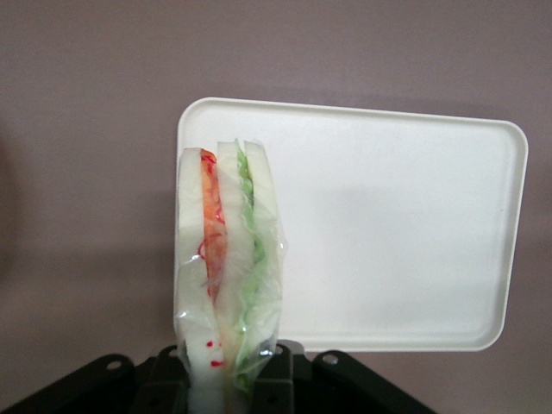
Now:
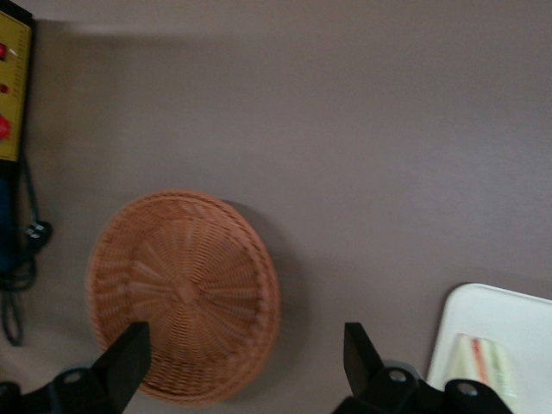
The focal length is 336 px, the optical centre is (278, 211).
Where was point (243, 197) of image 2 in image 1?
out of view
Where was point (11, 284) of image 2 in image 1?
out of view
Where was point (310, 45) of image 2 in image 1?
out of view
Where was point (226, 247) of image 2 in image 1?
out of view
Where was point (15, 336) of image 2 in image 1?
out of view
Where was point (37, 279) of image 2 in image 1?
out of view
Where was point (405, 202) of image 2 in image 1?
[110, 14]
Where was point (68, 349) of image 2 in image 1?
out of view
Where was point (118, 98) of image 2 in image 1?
out of view
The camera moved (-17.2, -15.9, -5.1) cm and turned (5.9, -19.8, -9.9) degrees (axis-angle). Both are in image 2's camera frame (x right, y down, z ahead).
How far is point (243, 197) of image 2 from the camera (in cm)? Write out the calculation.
Same point in image 1: out of view, so can't triangulate
Depth ≈ 48.1 cm
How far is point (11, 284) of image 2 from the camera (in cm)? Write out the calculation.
Same point in image 1: out of view, so can't triangulate
Depth ≈ 58.6 cm
